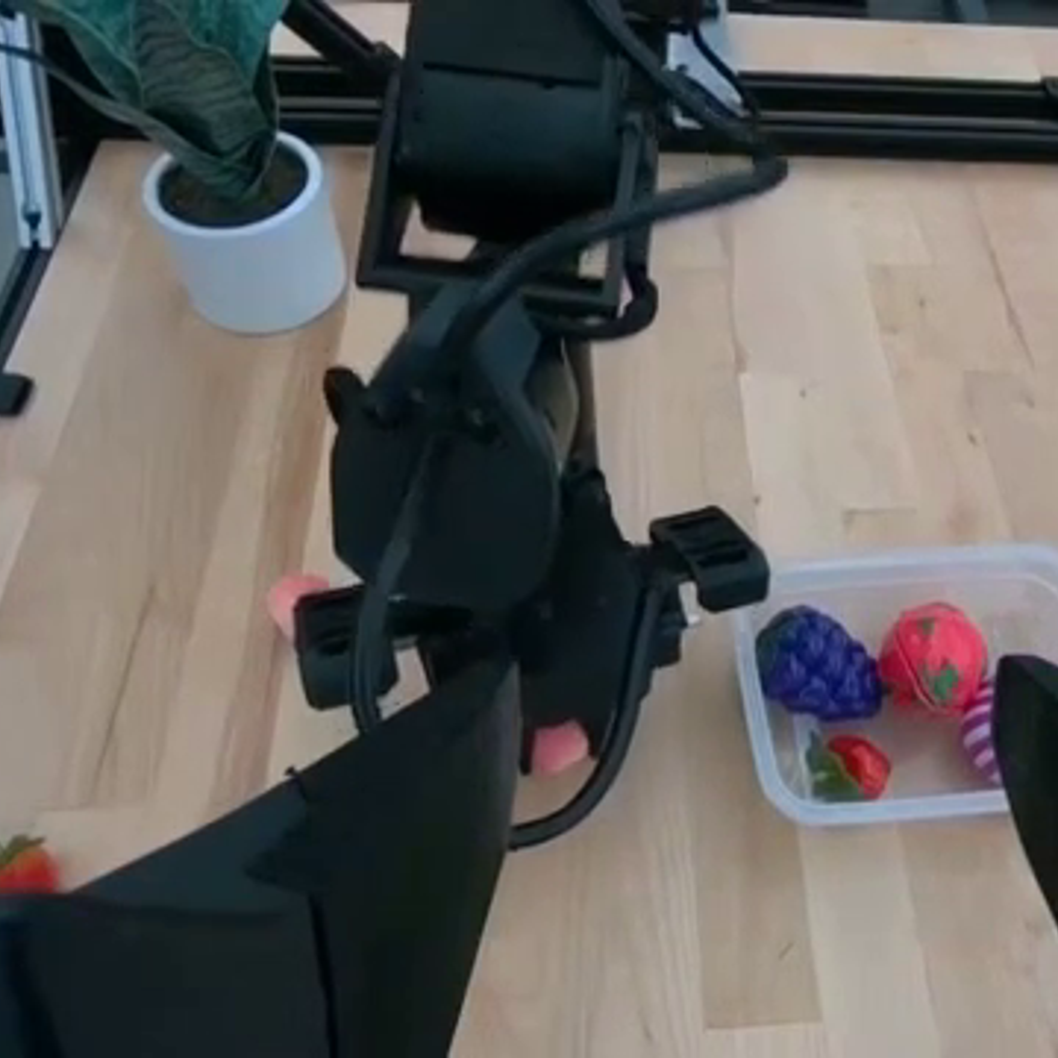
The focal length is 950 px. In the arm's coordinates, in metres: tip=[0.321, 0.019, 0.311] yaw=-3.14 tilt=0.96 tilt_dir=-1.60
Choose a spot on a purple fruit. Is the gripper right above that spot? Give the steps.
Purple fruit: pixel (812, 659)
Where the gripper would land: (651, 1043)
Error right in the picture ≈ 0.068 m
Error up in the picture ≈ 0.148 m
Picture right, in the arm's axes = (cos(yaw), sin(yaw)) = (cos(-3.14), sin(-3.14)) = (-1.000, -0.002)
Picture up, in the arm's axes = (-sin(yaw), cos(yaw)) = (0.002, -1.000)
Move = error right · picture right + error up · picture up = 0.068 · (-1.000, -0.002) + 0.148 · (0.002, -1.000) = (-0.068, -0.148) m
Goal = tip + move = (0.321, 0.019) + (-0.068, -0.148) = (0.253, -0.129) m
Distance to move = √((-0.068)² + (-0.148)²) = 0.163 m
Lined up (within 0.02 m)? 0.163 ≥ 0.02, so no
